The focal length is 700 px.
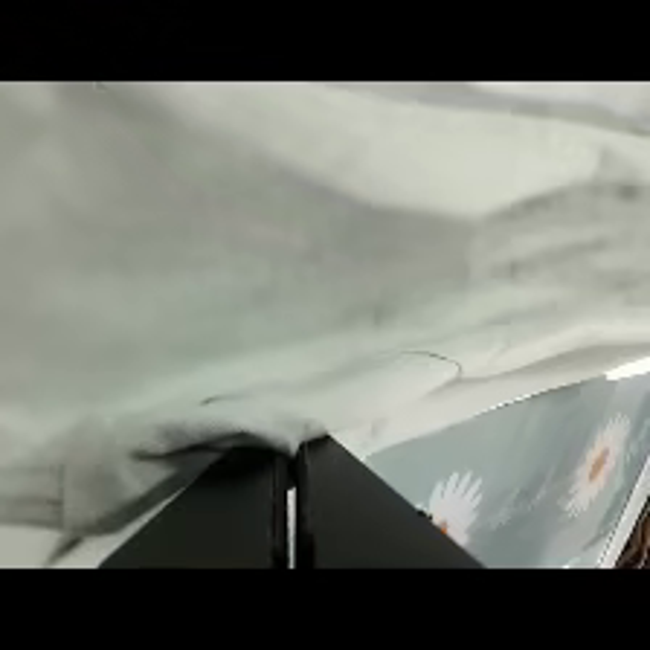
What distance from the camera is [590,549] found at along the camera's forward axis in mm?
781

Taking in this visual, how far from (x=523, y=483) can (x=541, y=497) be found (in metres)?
0.06

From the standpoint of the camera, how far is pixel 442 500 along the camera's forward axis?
1.557 feet

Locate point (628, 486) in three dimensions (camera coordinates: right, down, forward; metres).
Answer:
(0.367, 0.169, 0.786)

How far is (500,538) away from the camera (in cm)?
57.5

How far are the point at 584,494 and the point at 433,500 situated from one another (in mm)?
299

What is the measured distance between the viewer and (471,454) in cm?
47.8

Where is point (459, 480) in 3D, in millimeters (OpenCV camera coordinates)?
(108, 99, 481)

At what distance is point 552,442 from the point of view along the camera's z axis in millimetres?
578

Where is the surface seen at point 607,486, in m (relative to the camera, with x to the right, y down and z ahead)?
(0.321, 0.158, 0.733)

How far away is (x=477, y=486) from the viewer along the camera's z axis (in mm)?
505

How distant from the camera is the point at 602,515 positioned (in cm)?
75.9

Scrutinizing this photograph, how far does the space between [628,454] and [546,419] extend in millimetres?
249

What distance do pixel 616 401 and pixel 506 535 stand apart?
0.17 m

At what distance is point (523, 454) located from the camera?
54.3 centimetres

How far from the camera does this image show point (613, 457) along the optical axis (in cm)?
70.5
